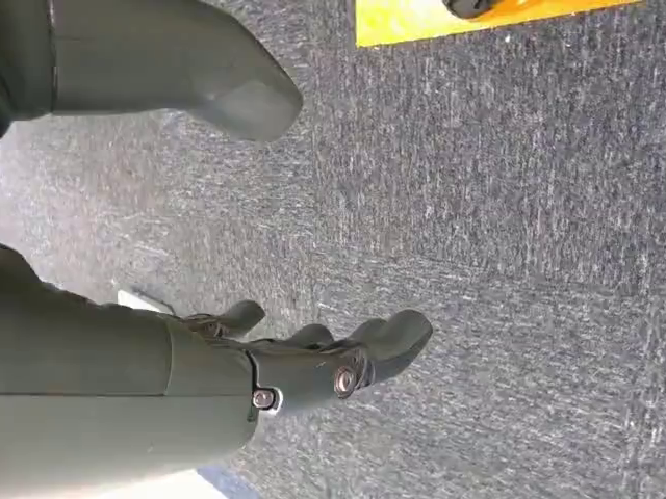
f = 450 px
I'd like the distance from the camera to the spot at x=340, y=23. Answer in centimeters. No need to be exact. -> 69
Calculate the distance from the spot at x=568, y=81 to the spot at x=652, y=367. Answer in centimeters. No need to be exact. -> 34
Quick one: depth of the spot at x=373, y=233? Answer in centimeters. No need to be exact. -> 74
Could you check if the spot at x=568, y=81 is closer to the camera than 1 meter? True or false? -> True
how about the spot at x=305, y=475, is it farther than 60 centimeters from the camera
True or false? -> True
